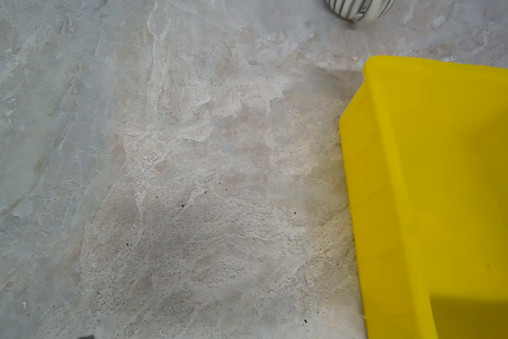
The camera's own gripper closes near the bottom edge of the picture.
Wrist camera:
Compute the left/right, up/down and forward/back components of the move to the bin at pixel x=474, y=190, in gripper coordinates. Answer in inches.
Move the gripper 10 in right, 2 in down and 7 in forward.
